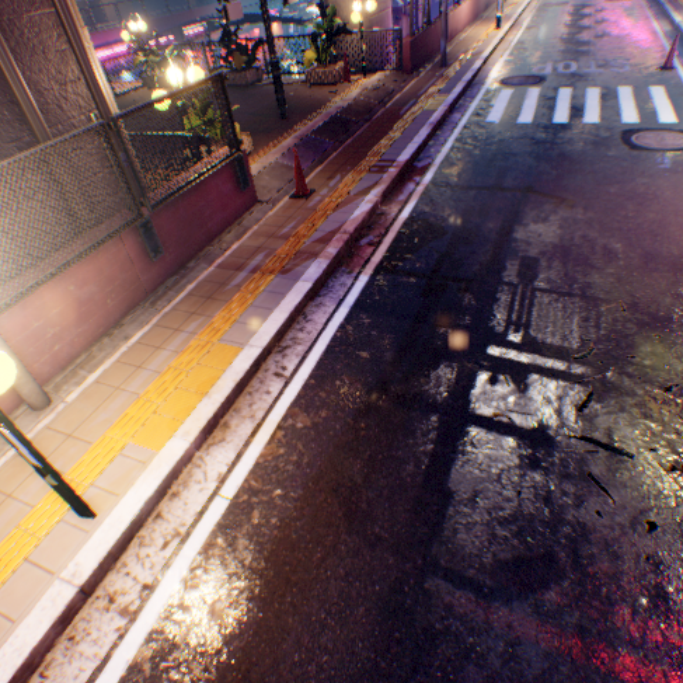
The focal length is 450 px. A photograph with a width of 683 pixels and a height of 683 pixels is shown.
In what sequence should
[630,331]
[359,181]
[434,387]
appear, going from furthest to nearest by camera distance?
[359,181]
[630,331]
[434,387]

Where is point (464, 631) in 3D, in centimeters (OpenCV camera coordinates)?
(84, 198, 312)

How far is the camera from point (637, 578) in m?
3.24

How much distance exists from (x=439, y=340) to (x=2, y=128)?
599 centimetres

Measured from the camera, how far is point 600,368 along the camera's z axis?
15.5ft

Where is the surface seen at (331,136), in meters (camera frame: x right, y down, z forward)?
(-0.23, -4.86, 10.50)

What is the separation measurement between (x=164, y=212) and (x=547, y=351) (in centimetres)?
528

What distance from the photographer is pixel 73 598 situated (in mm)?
3377

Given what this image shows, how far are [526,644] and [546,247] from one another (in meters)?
5.22

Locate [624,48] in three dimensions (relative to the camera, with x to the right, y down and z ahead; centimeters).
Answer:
(991, -1027, 1544)

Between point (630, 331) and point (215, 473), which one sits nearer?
point (215, 473)

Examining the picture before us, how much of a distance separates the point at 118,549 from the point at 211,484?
2.83 feet

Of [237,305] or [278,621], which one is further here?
[237,305]

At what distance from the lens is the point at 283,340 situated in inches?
221

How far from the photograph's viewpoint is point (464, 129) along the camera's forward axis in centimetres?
1084

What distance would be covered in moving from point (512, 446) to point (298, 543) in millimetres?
2094

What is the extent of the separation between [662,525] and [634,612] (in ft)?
2.48

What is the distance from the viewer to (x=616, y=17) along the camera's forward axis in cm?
2014

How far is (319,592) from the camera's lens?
3.41 m

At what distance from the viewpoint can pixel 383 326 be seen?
18.5 feet

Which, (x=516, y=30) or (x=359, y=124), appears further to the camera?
(x=516, y=30)

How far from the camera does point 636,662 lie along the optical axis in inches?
114

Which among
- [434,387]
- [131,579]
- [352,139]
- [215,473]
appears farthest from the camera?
[352,139]
